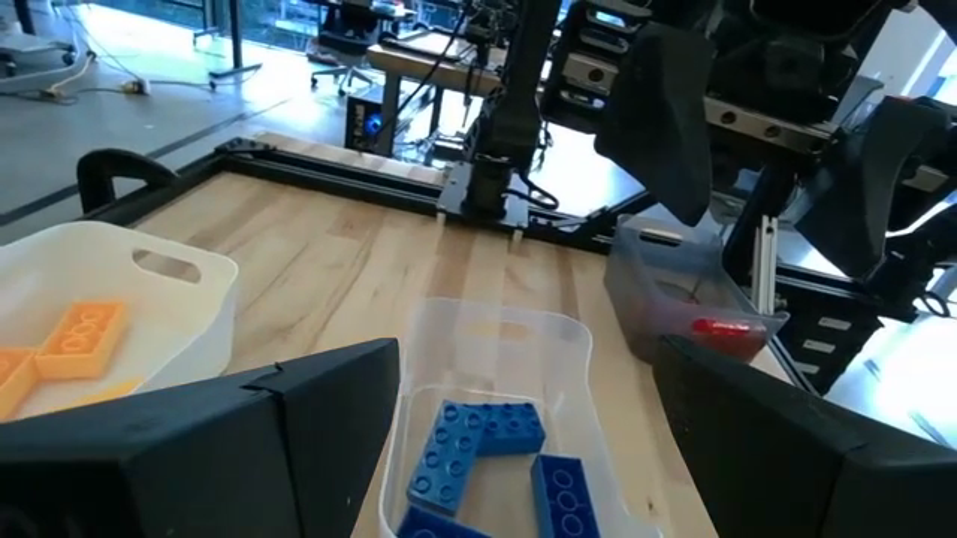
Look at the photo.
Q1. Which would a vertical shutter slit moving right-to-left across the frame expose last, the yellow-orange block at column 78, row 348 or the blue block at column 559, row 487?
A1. The yellow-orange block

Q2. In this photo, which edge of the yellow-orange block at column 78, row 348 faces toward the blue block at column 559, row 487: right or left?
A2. Right

